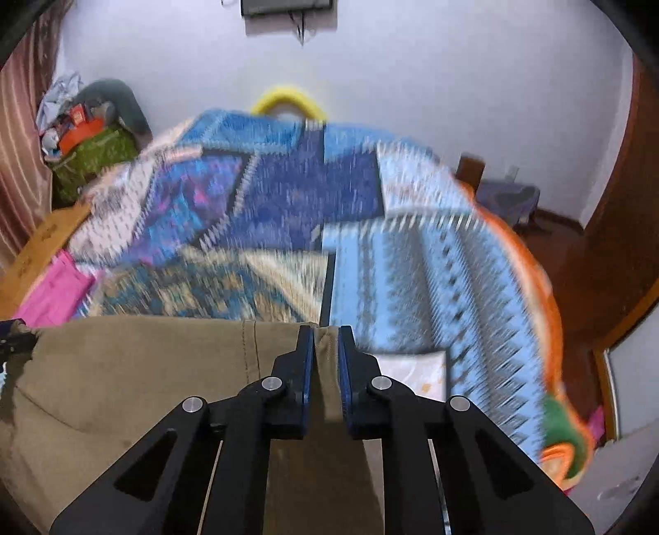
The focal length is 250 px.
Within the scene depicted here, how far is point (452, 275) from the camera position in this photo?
206 mm

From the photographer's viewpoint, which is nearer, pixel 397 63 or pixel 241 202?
pixel 241 202

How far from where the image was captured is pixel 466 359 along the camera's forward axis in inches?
6.45

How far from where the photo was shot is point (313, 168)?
0.36 meters

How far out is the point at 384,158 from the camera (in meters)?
0.32

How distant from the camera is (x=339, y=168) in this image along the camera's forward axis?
337mm

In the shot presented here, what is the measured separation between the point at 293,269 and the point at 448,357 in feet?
0.52

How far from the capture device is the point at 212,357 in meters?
0.13

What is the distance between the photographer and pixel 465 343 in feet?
0.56

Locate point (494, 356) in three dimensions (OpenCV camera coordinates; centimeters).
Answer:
(13.6, 6.6, 15.9)

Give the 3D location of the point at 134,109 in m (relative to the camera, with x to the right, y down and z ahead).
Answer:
(-1.066, -0.930, 0.917)

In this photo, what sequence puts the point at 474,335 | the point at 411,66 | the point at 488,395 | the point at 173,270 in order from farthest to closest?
the point at 411,66 → the point at 173,270 → the point at 474,335 → the point at 488,395

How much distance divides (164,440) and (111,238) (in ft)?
1.55

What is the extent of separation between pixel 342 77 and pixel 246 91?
471 millimetres

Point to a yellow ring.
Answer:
(288, 99)

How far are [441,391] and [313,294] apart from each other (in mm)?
131

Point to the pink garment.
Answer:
(54, 288)

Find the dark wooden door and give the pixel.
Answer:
(618, 206)

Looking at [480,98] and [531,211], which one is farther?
[531,211]

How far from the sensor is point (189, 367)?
0.400ft
